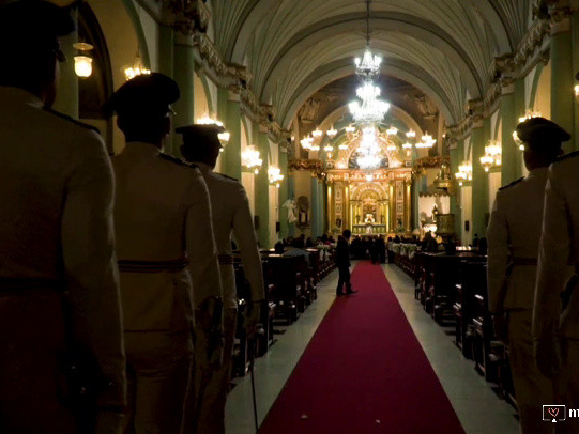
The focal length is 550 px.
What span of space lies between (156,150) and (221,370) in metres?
1.29

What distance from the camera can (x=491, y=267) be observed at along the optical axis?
343 cm

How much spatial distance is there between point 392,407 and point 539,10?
30.3 ft

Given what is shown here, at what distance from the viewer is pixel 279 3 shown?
17483 mm

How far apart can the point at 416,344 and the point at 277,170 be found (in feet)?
52.9

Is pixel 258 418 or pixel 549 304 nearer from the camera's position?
pixel 549 304

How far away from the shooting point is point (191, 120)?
36.2 ft

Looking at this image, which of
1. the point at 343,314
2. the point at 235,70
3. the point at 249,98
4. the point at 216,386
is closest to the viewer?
the point at 216,386

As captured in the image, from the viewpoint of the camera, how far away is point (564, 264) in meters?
2.30

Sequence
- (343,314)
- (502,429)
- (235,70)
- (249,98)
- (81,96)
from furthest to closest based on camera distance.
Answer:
(249,98) > (235,70) > (81,96) > (343,314) > (502,429)

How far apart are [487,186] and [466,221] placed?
3850 mm

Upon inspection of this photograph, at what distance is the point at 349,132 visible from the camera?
34591 millimetres

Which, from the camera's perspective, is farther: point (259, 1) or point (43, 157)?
point (259, 1)

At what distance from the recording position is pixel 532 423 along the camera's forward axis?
3.19 m

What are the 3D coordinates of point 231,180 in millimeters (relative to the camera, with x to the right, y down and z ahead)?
(-370, -238, 3593)

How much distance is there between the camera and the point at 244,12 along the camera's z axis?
1621 cm

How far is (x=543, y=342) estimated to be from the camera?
2345mm

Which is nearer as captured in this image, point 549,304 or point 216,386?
point 549,304

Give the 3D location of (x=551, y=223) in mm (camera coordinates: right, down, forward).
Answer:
(1127, 30, 2326)

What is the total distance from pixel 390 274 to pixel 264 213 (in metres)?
5.21

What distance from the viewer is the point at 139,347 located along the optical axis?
2.47 m

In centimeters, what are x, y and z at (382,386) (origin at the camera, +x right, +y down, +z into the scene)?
(89, 163, 529)

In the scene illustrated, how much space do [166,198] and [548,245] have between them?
1712mm
